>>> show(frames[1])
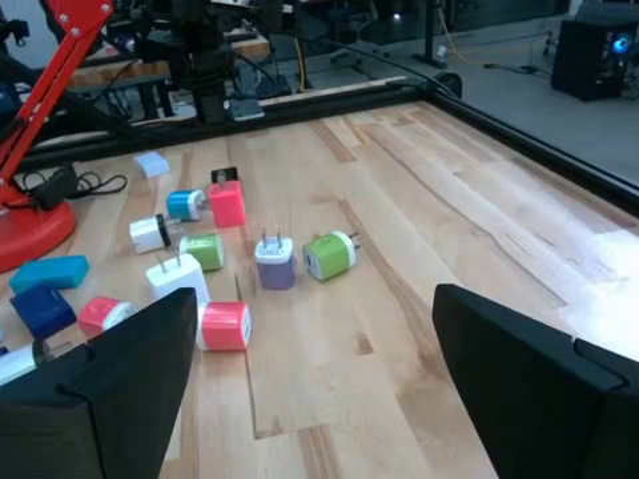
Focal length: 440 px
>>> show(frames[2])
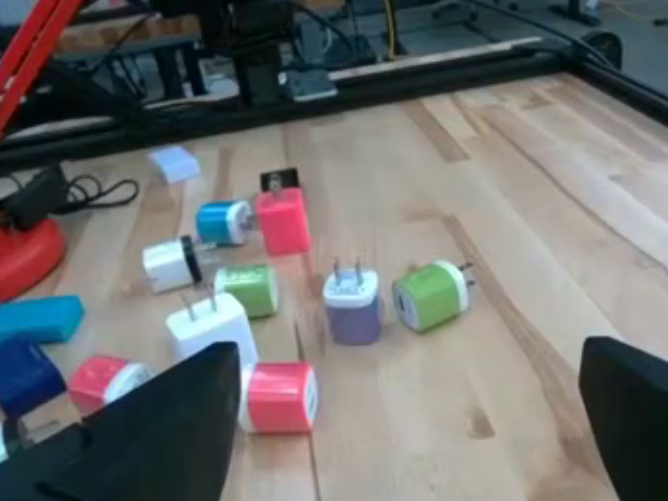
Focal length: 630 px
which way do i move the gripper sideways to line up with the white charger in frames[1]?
left
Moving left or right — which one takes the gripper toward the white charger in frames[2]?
left
